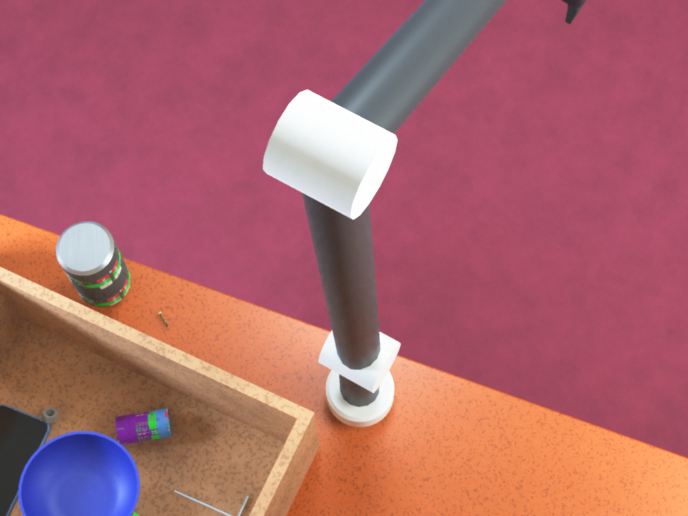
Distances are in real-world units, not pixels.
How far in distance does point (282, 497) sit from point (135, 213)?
1090 millimetres

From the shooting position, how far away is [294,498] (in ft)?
4.976

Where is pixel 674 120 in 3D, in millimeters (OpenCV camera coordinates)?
(613, -254, 2458)

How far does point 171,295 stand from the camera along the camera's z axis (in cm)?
160.6

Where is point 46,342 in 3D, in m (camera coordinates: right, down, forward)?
(-0.356, 0.101, 1.585)

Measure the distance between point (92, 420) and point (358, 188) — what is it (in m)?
0.824

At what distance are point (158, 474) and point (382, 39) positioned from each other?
4.043ft

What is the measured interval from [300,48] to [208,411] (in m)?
1.130

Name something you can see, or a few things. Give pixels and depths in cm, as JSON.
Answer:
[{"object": "nut", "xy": [50, 412], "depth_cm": 155.0}]

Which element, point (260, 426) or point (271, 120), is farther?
point (271, 120)

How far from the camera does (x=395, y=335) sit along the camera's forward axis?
2323mm

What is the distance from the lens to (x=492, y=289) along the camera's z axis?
7.709ft

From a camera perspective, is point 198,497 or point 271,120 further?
point 271,120

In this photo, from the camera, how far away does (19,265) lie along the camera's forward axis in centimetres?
162.3

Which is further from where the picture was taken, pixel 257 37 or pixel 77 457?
pixel 257 37

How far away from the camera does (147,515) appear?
1.512m

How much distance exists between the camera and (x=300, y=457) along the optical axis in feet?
4.674

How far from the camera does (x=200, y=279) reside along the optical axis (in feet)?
7.756
